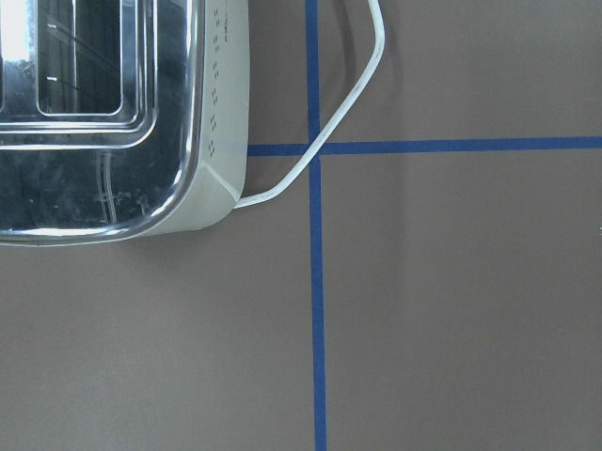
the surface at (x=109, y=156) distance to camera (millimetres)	188
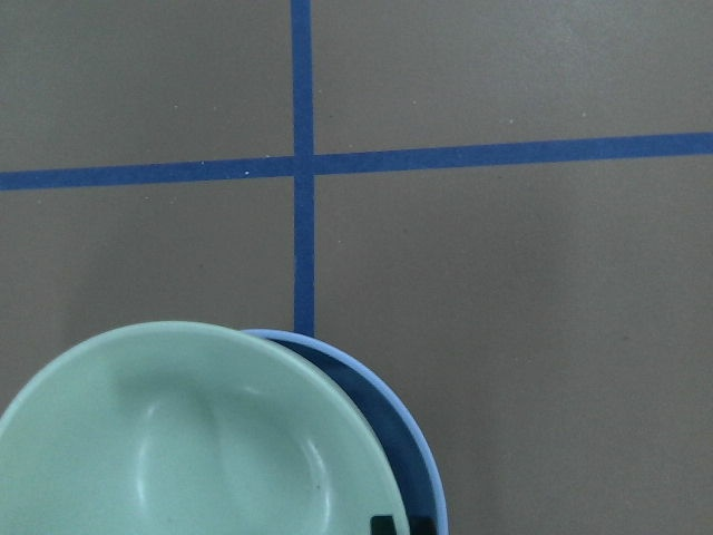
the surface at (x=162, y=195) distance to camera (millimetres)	259
